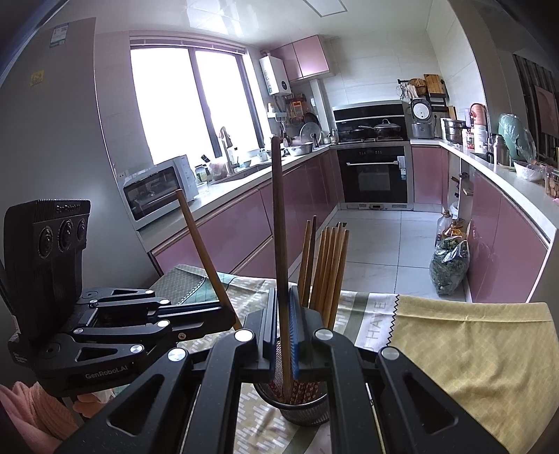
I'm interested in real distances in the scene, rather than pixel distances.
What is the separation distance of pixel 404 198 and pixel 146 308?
248.1cm

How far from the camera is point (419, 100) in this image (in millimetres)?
1669

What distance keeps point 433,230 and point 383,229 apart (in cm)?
51.8

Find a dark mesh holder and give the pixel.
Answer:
(304, 408)

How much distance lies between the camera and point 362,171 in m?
2.158

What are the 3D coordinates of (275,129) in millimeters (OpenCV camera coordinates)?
(-45, -1289, 2219)

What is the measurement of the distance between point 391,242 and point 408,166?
0.889m

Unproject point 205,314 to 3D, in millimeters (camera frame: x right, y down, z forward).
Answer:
(-47, 47, 126)

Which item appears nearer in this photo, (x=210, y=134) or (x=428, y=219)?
(x=210, y=134)

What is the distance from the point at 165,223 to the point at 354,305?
0.781 metres

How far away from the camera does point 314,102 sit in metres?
2.381

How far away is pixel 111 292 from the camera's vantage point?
138mm

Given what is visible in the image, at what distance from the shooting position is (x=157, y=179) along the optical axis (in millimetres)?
849

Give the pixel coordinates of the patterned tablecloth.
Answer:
(471, 345)

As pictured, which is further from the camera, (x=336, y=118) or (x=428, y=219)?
(x=336, y=118)

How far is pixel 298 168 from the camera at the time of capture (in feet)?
5.438

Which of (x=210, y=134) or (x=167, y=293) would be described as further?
(x=210, y=134)

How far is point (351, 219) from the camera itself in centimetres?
225.7

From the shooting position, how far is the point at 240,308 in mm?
397
